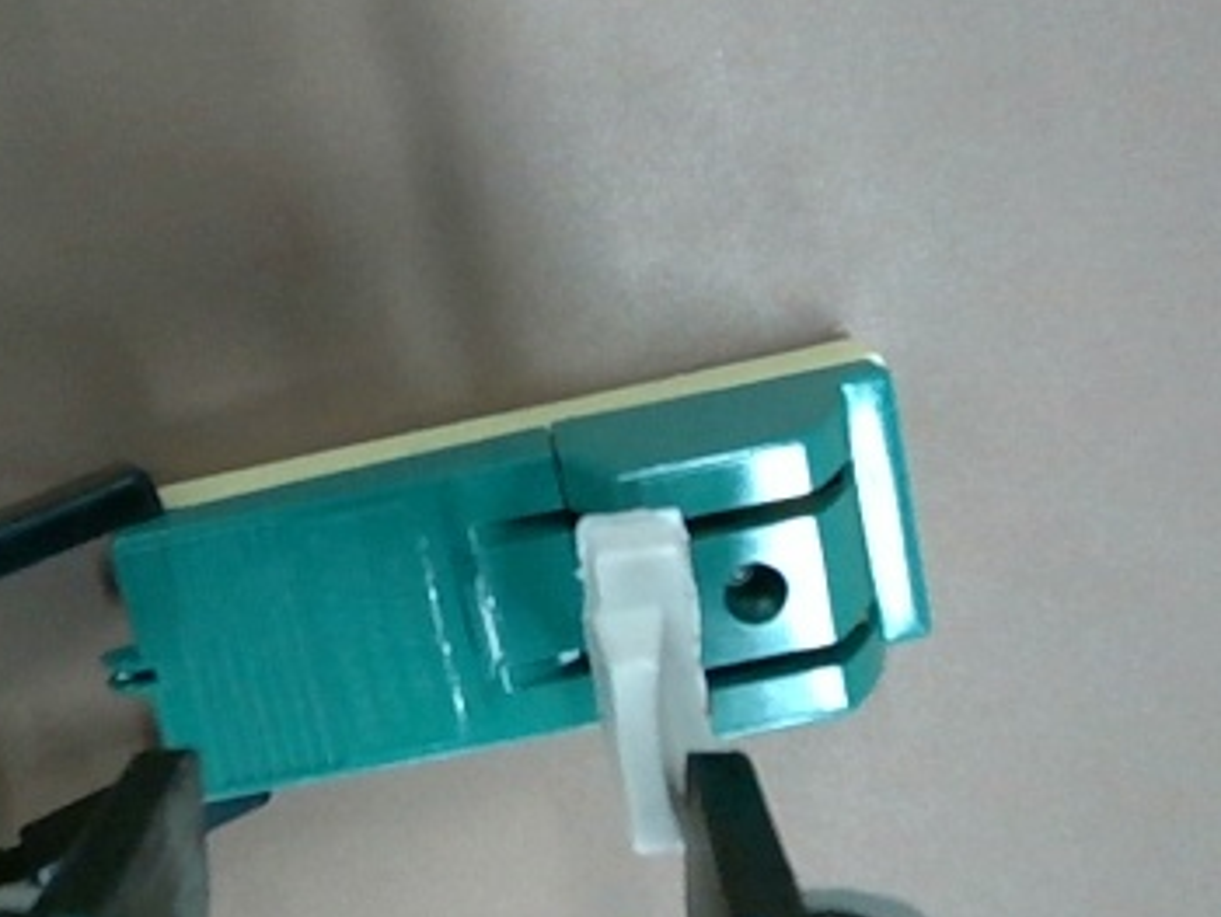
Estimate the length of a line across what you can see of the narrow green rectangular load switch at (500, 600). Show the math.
Actual size ≈ 12.3 cm
Opposite edges: (116, 683), (908, 513)
Apparent size = √((908 − 116)² + (683 − 513)²) = 810 px
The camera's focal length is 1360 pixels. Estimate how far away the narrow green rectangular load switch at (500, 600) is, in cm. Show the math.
Distance from the camera = focal length × actual size / apparent size = 1360 × 12.3 / 810 = 20.7 cm
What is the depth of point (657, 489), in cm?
18.2
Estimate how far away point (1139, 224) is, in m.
0.226
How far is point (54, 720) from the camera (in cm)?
23.2
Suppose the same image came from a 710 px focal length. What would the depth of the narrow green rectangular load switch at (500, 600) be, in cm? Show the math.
Distance from the camera = focal length × actual size / apparent size = 710 × 12.3 / 810 = 10.8 cm
